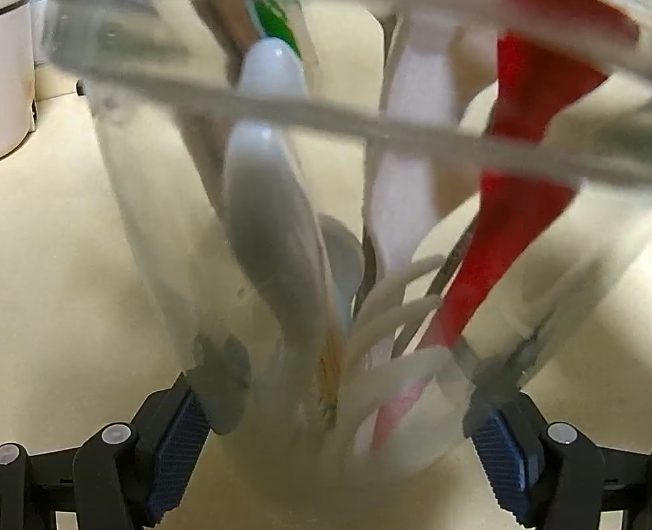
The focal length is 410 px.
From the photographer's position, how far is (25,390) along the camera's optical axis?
5.61 inches

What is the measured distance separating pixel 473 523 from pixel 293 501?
6.9 centimetres

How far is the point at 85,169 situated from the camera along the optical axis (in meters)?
0.272

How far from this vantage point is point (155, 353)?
17.1cm

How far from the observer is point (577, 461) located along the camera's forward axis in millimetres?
62

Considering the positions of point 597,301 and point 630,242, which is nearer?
point 597,301

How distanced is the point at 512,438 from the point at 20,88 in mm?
420

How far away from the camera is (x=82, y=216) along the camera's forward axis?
233mm

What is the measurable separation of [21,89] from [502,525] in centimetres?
45.6

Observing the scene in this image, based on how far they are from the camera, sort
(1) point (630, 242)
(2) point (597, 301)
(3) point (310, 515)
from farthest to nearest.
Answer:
(1) point (630, 242) → (2) point (597, 301) → (3) point (310, 515)

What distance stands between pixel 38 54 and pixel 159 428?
1.571 ft

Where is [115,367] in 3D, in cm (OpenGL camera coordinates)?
(-9.4, -4.7, -16.2)

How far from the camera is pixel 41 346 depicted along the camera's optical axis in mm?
161

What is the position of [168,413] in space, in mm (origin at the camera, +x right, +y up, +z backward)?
(-35, -33, -82)

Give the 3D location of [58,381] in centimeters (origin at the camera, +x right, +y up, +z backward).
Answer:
(-12.0, -5.4, -15.0)

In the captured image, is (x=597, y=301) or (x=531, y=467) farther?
(x=597, y=301)

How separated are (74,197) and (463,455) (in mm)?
281

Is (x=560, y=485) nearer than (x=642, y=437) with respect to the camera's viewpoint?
Yes

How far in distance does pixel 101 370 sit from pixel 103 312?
0.035 m

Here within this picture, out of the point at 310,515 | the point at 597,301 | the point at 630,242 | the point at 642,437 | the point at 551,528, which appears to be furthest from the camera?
the point at 630,242

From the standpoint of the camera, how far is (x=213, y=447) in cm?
14.3

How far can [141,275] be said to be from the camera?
20.4 cm

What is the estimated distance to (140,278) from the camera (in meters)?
0.202
